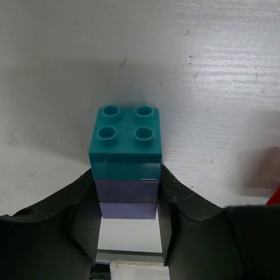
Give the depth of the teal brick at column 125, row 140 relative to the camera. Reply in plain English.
Seen from the camera, the teal brick at column 125, row 140 lies at a depth of 10 cm.
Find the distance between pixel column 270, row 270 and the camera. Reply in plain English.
Pixel column 270, row 270 sits 3 cm from the camera.
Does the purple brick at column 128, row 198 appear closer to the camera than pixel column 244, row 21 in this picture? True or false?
False.
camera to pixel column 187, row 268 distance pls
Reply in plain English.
From the viewpoint of this photo, pixel column 187, row 268 is 6 cm away.
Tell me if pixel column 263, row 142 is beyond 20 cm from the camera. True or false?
False.
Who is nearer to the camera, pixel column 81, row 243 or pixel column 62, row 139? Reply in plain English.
Of pixel column 62, row 139 and pixel column 81, row 243, the one nearer the lens is pixel column 81, row 243.
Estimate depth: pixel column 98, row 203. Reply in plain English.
The distance from the camera to pixel column 98, row 203 is 12 cm.
